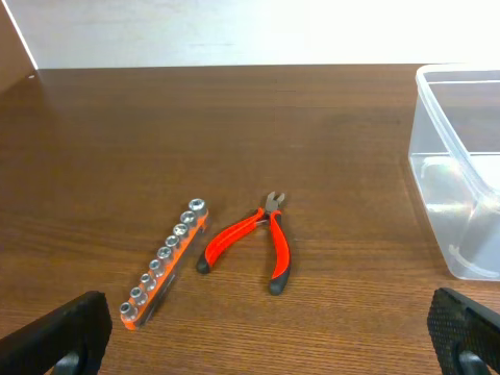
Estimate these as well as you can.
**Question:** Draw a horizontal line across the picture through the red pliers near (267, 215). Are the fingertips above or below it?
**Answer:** below

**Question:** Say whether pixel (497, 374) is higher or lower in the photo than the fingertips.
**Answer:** lower

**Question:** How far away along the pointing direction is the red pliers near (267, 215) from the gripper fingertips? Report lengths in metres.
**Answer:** 0.202 metres

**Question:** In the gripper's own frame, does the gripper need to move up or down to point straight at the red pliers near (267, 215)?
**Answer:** down

